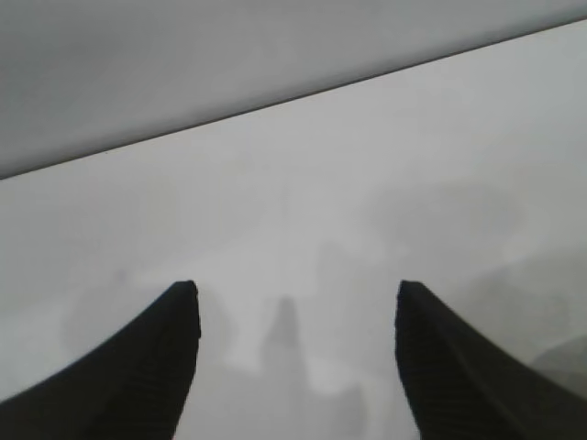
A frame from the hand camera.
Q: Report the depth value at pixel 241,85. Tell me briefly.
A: From where the picture was taken, pixel 241,85 is about 12.1in away.
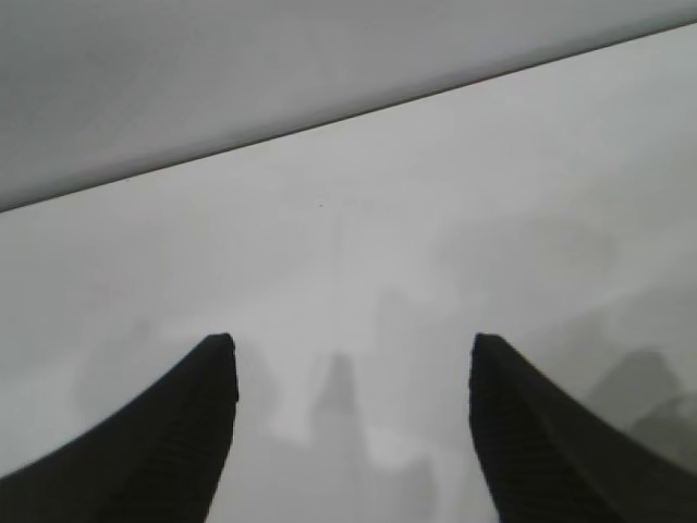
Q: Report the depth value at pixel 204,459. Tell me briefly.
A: From where the picture was taken, pixel 204,459 is about 4.0in away.
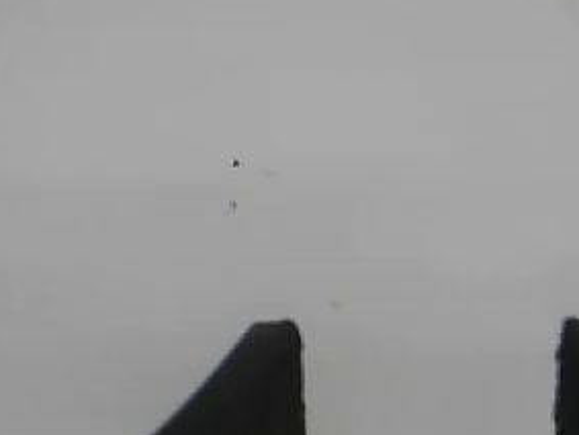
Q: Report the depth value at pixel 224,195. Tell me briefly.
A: From where the picture was taken, pixel 224,195 is about 15.8in away.
